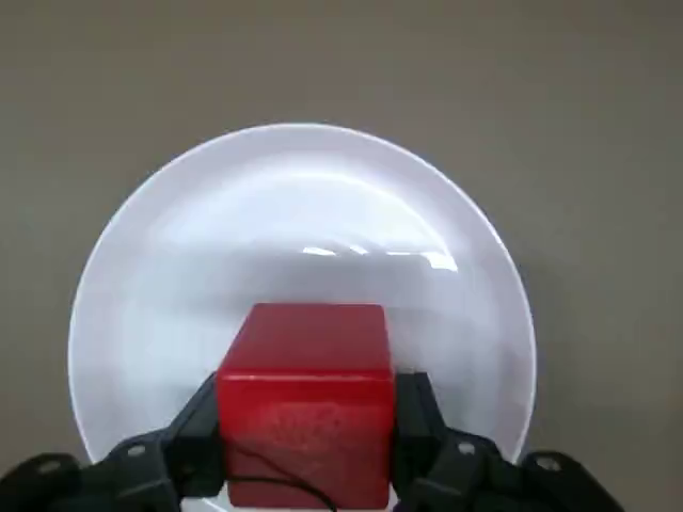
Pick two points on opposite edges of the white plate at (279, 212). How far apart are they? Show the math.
Actual size ≈ 18.0 cm
Edges: (78, 291), (523, 291)
Size in pixels = 523 - 78 = 445 px
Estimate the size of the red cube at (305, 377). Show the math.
Actual size ≈ 6.0 cm
Edges: (305, 304), (305, 481)
Size in pixels = 481 - 304 = 177 px
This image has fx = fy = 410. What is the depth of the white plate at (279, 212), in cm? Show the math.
Distance from the camera = focal length · actual size / size in pixels = 410 · 18.0 / 445 = 16.6 cm
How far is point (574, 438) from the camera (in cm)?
16.9
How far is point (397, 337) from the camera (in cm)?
17.1
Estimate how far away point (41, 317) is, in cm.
18.8
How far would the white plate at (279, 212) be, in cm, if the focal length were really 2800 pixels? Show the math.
Distance from the camera = focal length · actual size / size in pixels = 2800 · 18.0 / 445 = 113.3 cm
